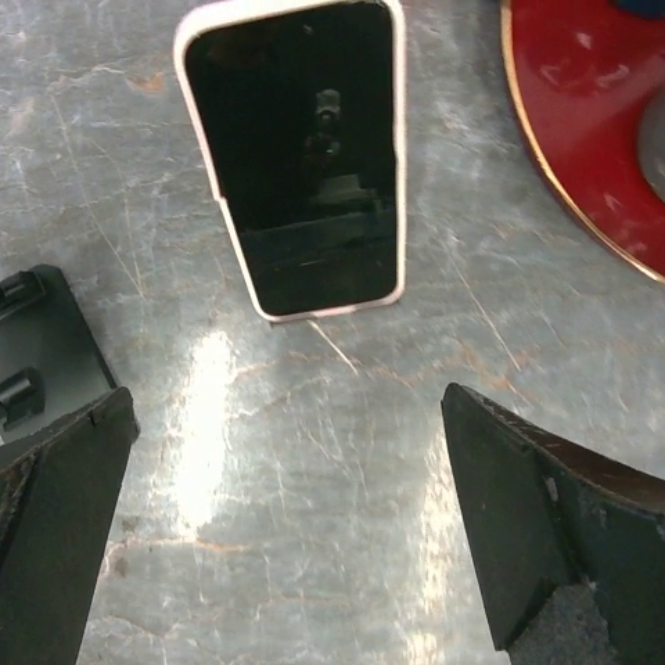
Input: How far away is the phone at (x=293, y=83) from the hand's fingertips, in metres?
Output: Roughly 0.109 m.
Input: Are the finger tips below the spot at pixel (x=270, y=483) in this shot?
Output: No.
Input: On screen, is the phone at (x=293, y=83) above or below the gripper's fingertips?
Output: Above.
